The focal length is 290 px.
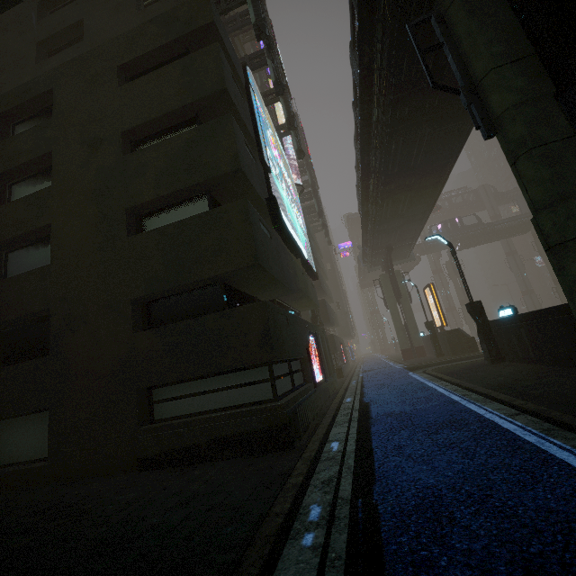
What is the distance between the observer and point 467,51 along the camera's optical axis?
5934 millimetres

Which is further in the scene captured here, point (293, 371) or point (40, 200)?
point (40, 200)

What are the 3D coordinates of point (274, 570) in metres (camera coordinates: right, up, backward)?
(-0.13, -2.80, -2.86)

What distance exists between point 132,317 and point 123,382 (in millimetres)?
1804

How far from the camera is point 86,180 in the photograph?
32.3ft

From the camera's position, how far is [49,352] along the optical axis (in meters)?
8.73

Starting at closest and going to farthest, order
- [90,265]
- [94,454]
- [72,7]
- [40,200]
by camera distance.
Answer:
[94,454] → [90,265] → [40,200] → [72,7]

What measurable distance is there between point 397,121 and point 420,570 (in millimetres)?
14549

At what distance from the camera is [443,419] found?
21.5ft

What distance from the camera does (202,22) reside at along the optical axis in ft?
32.7

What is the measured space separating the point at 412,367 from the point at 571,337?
11851mm

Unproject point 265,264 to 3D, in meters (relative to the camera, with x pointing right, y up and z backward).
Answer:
(-0.64, 0.69, -8.34)

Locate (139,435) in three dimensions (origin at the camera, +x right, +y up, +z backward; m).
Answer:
(-3.86, -3.81, -7.46)

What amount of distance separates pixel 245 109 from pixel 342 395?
13009mm

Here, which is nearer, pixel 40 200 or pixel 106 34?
pixel 40 200

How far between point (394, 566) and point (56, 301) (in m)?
10.7

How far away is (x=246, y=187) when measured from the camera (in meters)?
9.30

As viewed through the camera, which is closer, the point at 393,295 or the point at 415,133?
the point at 415,133

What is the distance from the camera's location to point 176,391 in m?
7.99

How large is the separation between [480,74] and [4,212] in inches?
594

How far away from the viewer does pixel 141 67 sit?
1084 centimetres

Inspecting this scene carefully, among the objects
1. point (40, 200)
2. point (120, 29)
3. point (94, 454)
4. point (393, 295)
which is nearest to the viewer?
point (94, 454)

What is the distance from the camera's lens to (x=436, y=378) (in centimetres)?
1313
